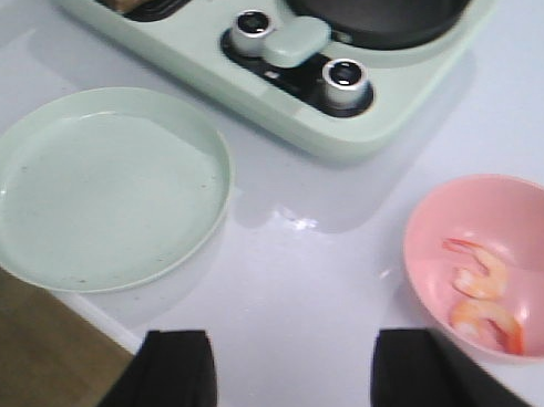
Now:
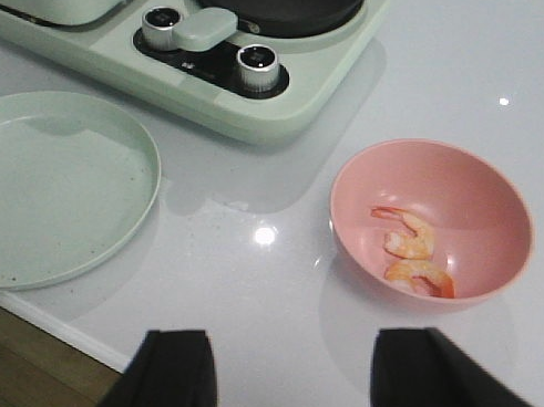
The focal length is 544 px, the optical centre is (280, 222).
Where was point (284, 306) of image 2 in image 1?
[345, 335]
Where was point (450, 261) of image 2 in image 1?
[522, 306]
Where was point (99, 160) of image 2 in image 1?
[172, 163]
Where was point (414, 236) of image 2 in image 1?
[486, 274]
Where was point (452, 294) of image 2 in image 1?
[520, 346]
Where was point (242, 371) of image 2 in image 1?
[298, 398]
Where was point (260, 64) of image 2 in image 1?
[347, 82]
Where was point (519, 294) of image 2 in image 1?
out of view
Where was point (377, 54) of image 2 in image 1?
[464, 68]
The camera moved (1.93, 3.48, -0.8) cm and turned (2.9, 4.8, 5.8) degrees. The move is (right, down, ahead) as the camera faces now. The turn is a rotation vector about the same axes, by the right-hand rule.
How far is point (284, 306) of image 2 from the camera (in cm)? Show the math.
Same point in image 1: (345, 335)
Lens distortion: small
Corrected for the turn = (345, 335) rotated by (-2.9, -4.8, -5.8) degrees = (312, 358)
Parallax in y = 358 − 306 = 52 px
Pixels from centre = 358 − 222 = 136 px
Depth = (focal length × move down − pixels from centre × move ahead) / parallax = (544 × 3.48 − 136 × (-0.8)) / 52 = (1893.12 − (-108.8)) / 52 = 2001.92 / 52 = 38.5 cm
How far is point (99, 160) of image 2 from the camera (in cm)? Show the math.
Same point in image 1: (172, 163)
Lens distortion: small
Corrected for the turn = (172, 163) rotated by (-2.9, -4.8, -5.8) degrees = (120, 203)
Parallax in y = 203 − 160 = 43 px
Pixels from centre = 203 − 222 = -19 px
Depth = (focal length × move down − pixels from centre × move ahead) / parallax = (544 × 3.48 − (-19) × (-0.8)) / 43 = (1893.12 − 15.2) / 43 = 1877.92 / 43 = 43.7 cm
